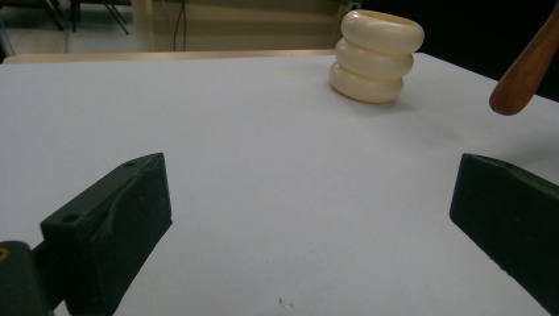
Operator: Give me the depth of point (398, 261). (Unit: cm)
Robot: 17.6 centimetres
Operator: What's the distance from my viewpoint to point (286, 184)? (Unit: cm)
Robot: 21.9 centimetres
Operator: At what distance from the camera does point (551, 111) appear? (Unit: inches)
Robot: 18.5 inches
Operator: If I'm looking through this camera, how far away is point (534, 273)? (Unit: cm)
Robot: 6.9 centimetres
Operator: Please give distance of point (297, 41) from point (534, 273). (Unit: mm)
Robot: 1845 millimetres
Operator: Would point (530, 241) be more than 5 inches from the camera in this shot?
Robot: Nope
